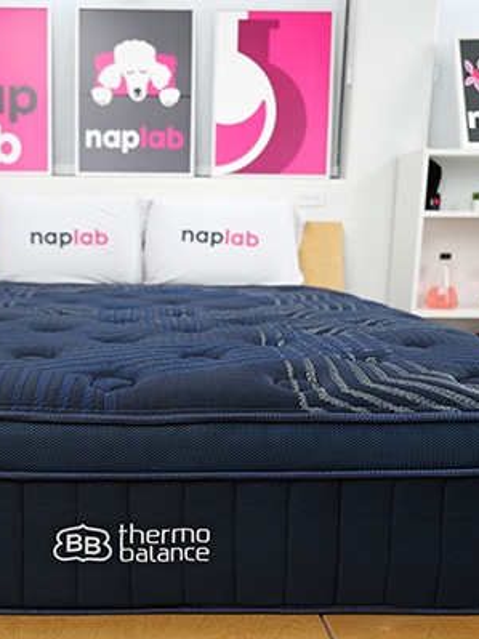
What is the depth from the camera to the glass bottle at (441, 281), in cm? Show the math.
Opposite edges: (441, 252), (441, 310)
Actual size parallel to the image plane ≈ 23.7 cm
Size in pixels = 310 - 252 = 58 px
Focal length ≈ 750 px
Depth = focal length * actual size / size in pixels = 750 * 23.7 / 58 = 306.5 cm
